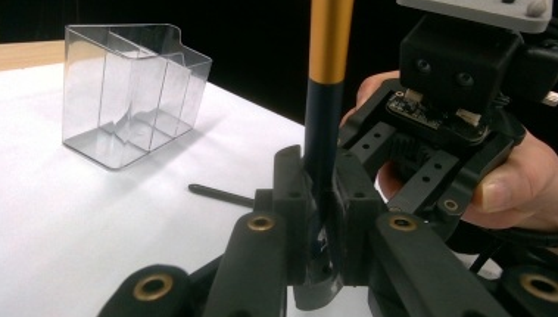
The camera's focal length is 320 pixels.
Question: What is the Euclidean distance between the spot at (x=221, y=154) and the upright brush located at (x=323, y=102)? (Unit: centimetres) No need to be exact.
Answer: 30 cm.

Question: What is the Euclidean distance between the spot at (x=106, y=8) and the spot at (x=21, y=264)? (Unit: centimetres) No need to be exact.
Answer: 115 cm.

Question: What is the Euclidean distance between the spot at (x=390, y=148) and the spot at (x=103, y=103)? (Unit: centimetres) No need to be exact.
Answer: 21 cm.

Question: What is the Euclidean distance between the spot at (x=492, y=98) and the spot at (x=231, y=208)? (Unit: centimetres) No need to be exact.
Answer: 21 cm.

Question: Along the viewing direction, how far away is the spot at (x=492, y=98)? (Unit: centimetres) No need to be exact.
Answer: 13 cm.

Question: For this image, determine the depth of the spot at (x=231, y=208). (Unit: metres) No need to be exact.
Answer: 0.28 m.

